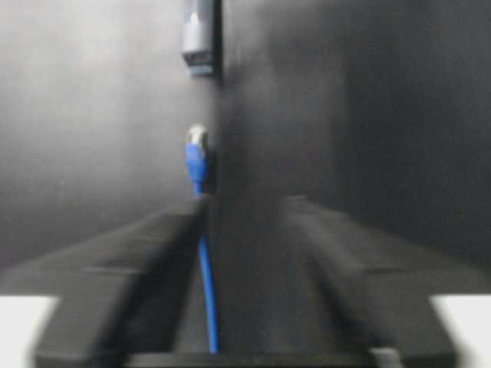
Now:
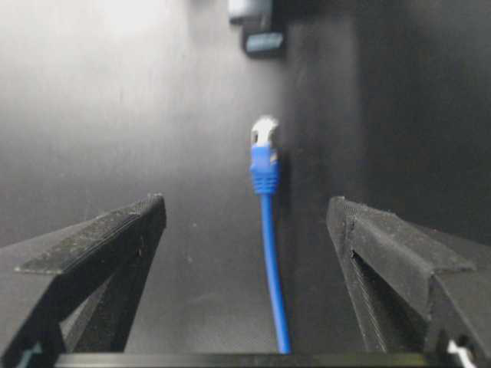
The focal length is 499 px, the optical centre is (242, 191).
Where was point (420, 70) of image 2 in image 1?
[317, 91]
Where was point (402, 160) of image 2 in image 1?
[302, 158]
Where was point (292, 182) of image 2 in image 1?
[220, 174]
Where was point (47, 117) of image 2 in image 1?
[30, 126]
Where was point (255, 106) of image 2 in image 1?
[193, 118]
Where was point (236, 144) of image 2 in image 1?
[178, 146]
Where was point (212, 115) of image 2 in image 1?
[160, 124]
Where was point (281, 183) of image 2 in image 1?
[212, 175]
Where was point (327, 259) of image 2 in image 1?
[245, 231]
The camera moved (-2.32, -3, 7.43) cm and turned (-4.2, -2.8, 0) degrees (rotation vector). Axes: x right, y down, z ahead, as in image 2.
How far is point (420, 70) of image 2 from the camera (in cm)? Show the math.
In image 1: (317, 91)
Lens distortion: small
Without the rotation = (317, 91) rotated by (4.2, 2.8, 0) degrees = (344, 51)
Shift in x = 344 − 420 = -76 px
Pixels from centre = 344 − 242 = 102 px
Depth = (focal length × move right − pixels from centre × move ahead) / shift = (499 × (-2.32) − 102 × 7.43) / (-76) = (-1157.68 − 757.86) / (-76) = -1915.54 / (-76) = 25.2 cm
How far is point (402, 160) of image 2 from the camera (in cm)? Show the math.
In image 1: (302, 158)
Lens distortion: small
Without the rotation = (302, 158) rotated by (4.2, 2.8, 0) degrees = (327, 121)
Shift in x = 327 − 402 = -75 px
Pixels from centre = 327 − 242 = 85 px
Depth = (focal length × move right − pixels from centre × move ahead) / shift = (499 × (-2.32) − 85 × 7.43) / (-75) = (-1157.68 − 631.55) / (-75) = -1789.23 / (-75) = 23.9 cm
